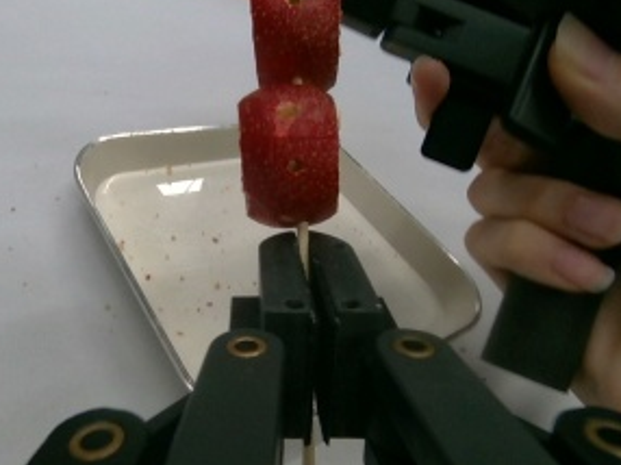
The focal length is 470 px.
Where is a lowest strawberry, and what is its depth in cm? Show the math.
Pixel: (289, 153)
Edge pixels: (288, 85), (288, 227)
Apparent span = 227 − 85 = 142 px
True span ≈ 2.7 cm
Distance from the camera = focal length × true span ÷ apparent span = 470 × 2.7 ÷ 142 = 8.9 cm
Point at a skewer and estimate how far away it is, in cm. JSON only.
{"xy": [305, 240], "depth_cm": 9.8}
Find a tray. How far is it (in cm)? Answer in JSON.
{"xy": [118, 166], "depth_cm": 22.0}
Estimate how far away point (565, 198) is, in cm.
12.3
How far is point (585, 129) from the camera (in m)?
0.136
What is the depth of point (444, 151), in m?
0.155
